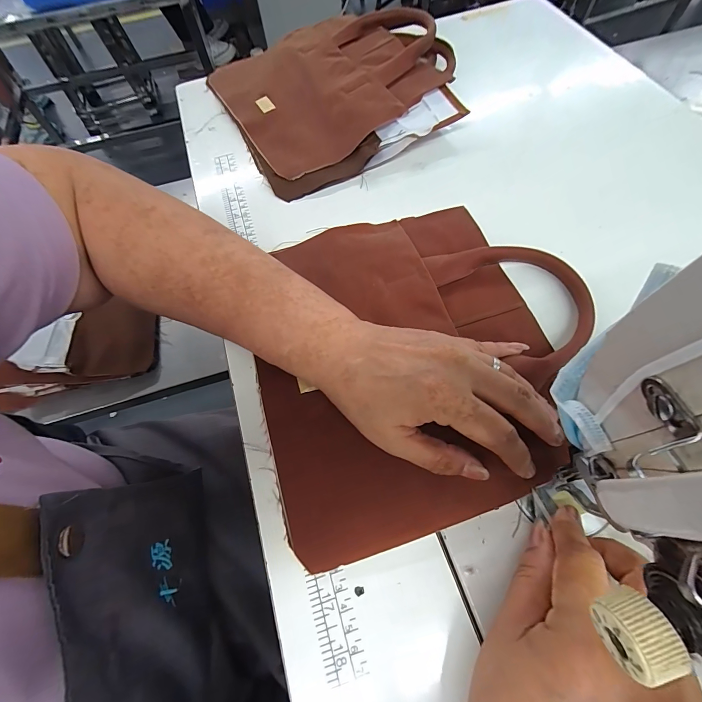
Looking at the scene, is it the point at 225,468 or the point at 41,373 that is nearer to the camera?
the point at 225,468

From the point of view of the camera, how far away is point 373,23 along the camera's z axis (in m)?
0.44

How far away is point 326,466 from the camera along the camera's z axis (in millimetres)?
236

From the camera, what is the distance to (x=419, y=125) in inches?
14.38

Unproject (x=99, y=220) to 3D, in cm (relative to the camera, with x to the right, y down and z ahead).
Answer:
(-16.0, -8.3, 21.9)

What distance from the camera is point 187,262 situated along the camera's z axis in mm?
226

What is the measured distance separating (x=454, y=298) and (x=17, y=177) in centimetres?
29.7

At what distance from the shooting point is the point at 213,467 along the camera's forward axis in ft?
1.09

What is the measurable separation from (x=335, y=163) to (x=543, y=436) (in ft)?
1.06

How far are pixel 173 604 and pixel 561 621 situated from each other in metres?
0.21

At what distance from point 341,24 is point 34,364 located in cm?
64.2

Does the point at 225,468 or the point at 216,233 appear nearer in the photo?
the point at 216,233

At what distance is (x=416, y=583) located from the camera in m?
0.20

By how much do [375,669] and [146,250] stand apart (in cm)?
28.2

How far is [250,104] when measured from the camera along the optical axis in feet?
1.36

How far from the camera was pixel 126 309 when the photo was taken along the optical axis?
23.58 inches

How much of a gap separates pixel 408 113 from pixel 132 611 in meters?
0.47

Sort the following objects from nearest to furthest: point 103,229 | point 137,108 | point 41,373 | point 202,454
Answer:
point 103,229
point 202,454
point 41,373
point 137,108

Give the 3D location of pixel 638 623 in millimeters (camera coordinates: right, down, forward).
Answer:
(75, 71, 90)

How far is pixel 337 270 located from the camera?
0.966 ft

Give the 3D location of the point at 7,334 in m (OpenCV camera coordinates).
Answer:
(-0.210, -0.010, 0.211)

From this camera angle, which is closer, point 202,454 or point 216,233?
point 216,233

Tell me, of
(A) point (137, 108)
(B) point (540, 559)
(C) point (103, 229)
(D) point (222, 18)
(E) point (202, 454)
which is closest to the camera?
(B) point (540, 559)
